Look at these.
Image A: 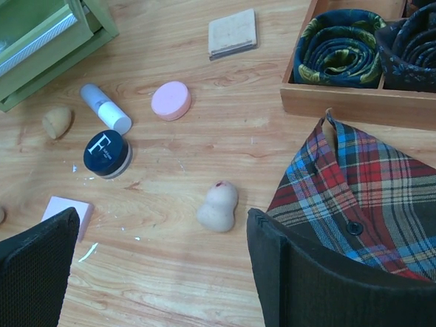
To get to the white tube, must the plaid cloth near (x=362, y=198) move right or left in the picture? left
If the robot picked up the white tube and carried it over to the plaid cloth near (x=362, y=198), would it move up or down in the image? down
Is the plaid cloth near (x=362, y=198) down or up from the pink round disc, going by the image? down
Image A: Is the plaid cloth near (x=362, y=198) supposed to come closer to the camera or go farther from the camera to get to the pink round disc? farther
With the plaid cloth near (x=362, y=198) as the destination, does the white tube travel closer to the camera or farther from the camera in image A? closer
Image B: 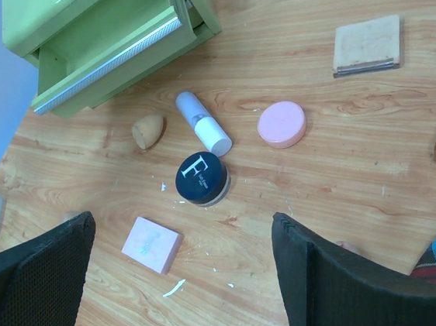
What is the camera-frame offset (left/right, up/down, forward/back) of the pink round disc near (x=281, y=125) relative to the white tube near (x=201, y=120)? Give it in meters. right 0.090 m, then down 0.012 m, then back 0.046 m
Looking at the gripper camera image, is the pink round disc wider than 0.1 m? no
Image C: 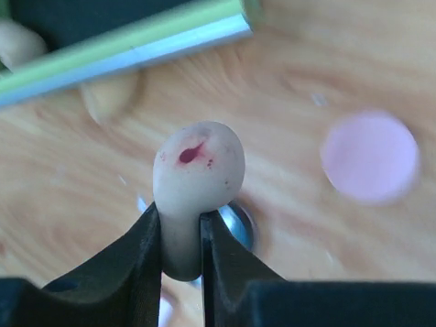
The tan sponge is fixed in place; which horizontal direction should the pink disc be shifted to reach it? left
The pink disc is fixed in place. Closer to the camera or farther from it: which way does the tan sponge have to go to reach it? farther
